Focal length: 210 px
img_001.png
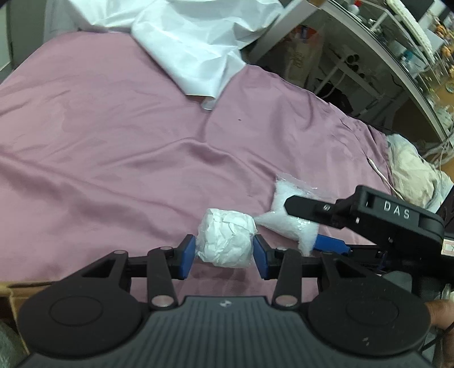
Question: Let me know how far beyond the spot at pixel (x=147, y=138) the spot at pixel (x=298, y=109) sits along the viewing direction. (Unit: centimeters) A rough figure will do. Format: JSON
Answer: {"estimate_cm": 13}

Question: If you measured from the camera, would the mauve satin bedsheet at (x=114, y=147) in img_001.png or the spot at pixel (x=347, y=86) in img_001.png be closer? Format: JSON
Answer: {"estimate": "mauve satin bedsheet at (x=114, y=147) in img_001.png"}

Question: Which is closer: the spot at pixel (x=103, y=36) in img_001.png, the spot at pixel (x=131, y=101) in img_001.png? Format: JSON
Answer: {"estimate": "spot at pixel (x=131, y=101) in img_001.png"}

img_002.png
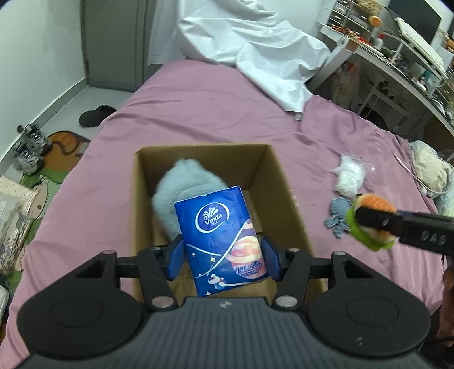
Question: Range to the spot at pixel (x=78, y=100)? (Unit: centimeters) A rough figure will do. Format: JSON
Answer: {"estimate_cm": 110}

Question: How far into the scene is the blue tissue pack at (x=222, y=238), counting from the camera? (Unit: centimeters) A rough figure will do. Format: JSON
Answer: {"estimate_cm": 14}

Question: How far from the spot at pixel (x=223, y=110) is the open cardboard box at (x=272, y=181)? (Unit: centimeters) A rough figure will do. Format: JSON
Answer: {"estimate_cm": 26}

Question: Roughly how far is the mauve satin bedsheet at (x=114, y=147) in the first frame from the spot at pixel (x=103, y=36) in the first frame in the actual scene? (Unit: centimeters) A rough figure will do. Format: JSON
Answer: {"estimate_cm": 30}

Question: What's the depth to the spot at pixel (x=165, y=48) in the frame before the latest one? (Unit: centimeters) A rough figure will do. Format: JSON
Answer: {"estimate_cm": 30}

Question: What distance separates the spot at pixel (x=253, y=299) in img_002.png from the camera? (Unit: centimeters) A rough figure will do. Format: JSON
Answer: {"estimate_cm": 6}

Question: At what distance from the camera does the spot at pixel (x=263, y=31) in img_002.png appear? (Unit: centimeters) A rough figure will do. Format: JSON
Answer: {"estimate_cm": 65}

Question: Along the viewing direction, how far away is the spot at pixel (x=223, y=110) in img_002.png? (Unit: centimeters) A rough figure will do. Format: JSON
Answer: {"estimate_cm": 44}

